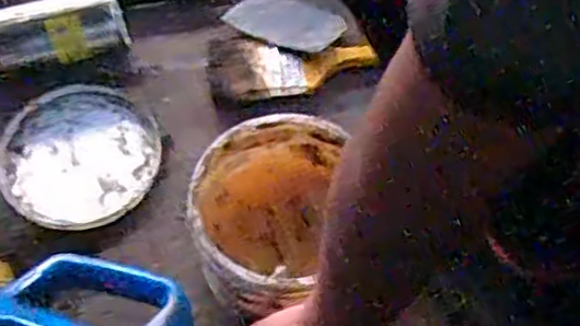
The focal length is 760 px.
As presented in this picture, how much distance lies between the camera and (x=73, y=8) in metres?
0.784

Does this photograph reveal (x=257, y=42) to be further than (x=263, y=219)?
Yes

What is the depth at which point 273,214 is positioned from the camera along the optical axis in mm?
695

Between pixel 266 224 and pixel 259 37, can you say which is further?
pixel 259 37

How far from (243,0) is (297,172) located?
0.786 ft

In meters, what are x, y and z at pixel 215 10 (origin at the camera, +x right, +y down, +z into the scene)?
(-0.080, -0.162, 0.827)

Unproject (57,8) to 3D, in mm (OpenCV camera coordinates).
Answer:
(-232, -153, 782)

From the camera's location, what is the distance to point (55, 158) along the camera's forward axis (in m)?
0.765

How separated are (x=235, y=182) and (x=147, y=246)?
113mm

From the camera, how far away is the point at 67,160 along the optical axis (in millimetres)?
763

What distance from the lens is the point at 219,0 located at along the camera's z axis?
0.832 metres

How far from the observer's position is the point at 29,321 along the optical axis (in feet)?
1.859

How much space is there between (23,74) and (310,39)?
29.4 centimetres

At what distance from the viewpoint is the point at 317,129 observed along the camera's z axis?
2.087 feet

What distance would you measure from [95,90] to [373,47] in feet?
0.951

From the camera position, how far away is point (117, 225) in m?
0.732

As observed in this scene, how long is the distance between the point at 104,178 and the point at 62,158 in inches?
1.95

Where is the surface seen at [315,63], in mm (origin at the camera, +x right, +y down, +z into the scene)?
(26, -101, 788)

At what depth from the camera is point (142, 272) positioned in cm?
62.7

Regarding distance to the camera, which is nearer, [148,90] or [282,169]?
[282,169]

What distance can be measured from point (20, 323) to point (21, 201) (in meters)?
0.202
